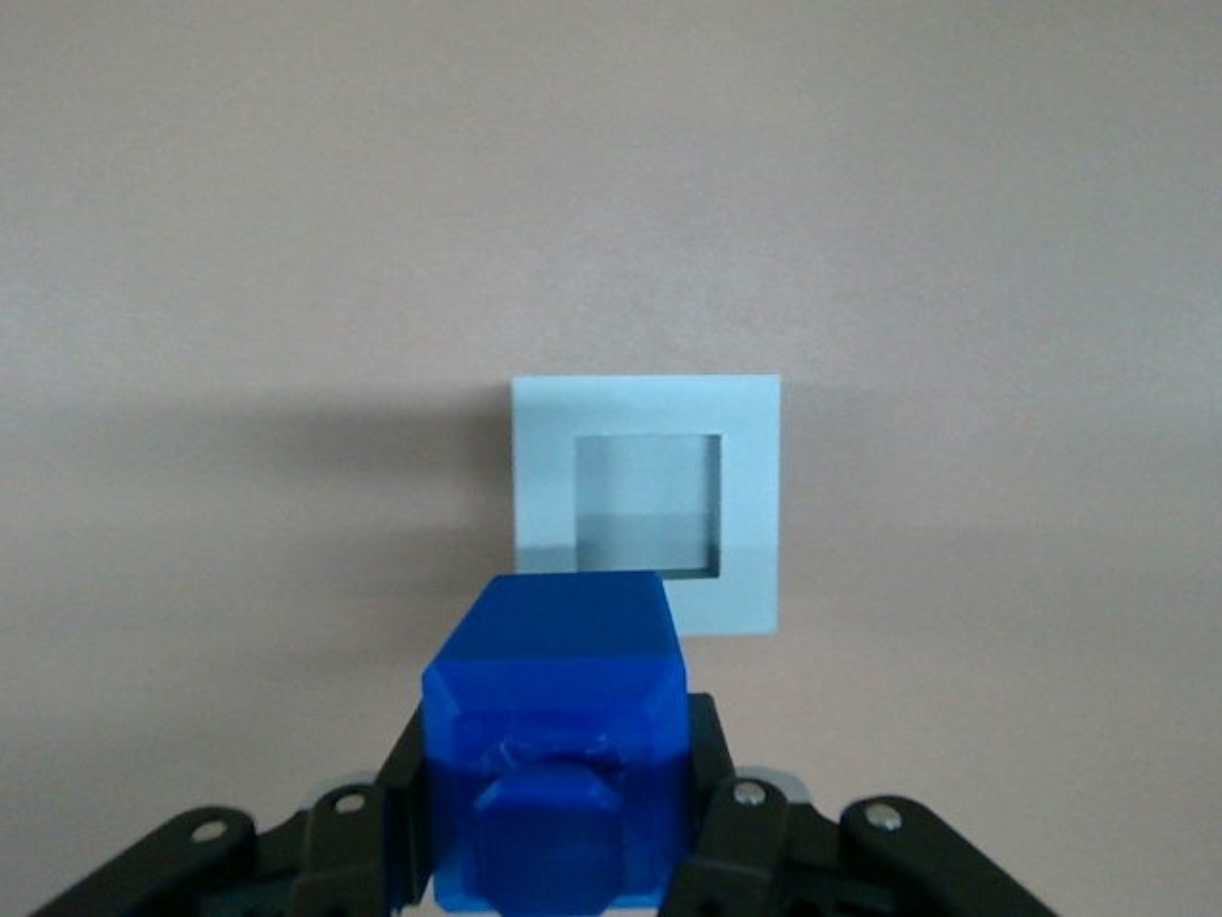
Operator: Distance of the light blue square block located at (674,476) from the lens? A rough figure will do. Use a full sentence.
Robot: Along the camera's viewing axis, the light blue square block located at (674,476) is 0.25 m out.
